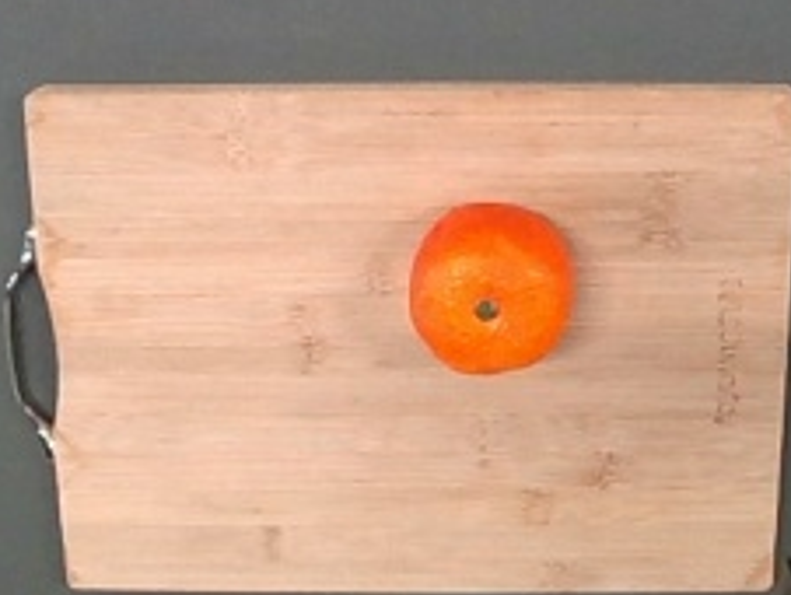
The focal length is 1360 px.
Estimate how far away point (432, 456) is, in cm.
61.6
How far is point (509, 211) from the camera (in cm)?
57.2
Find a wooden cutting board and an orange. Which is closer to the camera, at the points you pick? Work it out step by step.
Wooden cutting board: at (260, 428), depth ≈ 61.4 cm
Orange: at (491, 271), depth ≈ 53.4 cm
Depths: 53.4 < 61.4
Answer: orange
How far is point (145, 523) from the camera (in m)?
0.626
